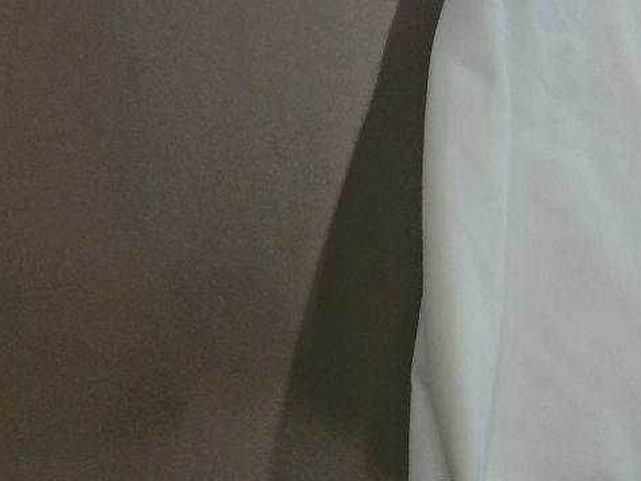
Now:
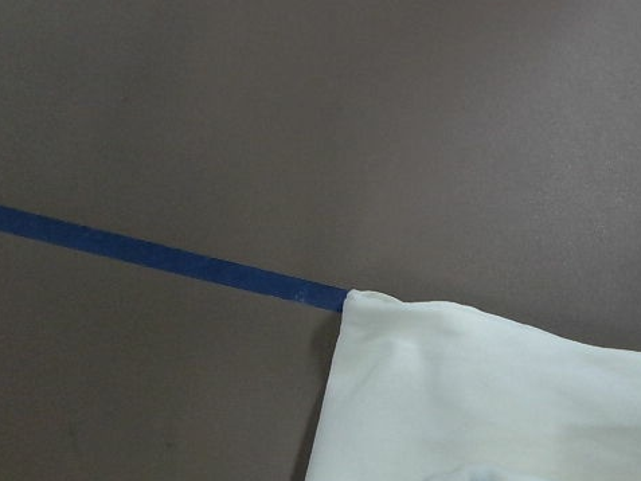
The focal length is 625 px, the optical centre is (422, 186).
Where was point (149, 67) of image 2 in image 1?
out of view
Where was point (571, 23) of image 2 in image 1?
out of view
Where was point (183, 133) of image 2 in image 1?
out of view
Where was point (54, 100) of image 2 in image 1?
out of view
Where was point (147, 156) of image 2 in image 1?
out of view
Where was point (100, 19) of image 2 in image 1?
out of view
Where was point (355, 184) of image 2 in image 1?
out of view
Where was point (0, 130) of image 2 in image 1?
out of view
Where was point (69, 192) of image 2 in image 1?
out of view
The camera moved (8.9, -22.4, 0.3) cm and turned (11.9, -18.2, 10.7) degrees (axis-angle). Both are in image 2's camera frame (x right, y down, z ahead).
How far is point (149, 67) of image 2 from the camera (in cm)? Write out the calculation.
Same point in image 1: out of view, so can't triangulate
Depth ≈ 28.8 cm
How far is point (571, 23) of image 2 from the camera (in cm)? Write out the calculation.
Same point in image 1: out of view, so can't triangulate
Depth ≈ 34.4 cm
